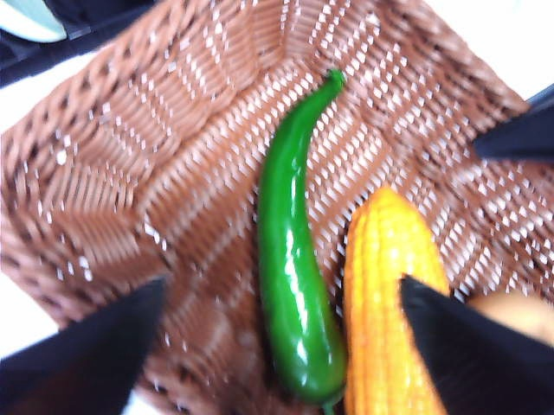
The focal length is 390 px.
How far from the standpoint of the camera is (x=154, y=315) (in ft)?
0.327

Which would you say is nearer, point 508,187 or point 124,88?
point 124,88

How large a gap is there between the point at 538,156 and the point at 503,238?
0.058m

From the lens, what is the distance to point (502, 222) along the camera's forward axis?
0.240m

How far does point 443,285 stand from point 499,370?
149 mm

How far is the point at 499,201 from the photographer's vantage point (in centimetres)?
23.7

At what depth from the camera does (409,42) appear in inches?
8.72

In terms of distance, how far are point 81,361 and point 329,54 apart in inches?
8.76

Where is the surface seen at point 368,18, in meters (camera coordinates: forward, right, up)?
(0.224, 0.048, 0.108)

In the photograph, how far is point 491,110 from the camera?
0.729 feet

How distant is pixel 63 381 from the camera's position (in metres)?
0.061

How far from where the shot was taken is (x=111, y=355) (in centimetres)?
7.9

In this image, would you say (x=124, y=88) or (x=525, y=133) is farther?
(x=525, y=133)

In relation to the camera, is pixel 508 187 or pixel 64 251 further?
pixel 508 187

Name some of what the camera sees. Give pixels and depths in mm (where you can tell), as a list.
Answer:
- green cucumber [290, 260]: 199 mm
- orange-yellow corn [385, 303]

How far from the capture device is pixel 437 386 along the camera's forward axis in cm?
8.4

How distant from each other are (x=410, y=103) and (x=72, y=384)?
22.4 centimetres

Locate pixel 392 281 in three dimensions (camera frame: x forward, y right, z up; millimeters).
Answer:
(199, 55, -37)
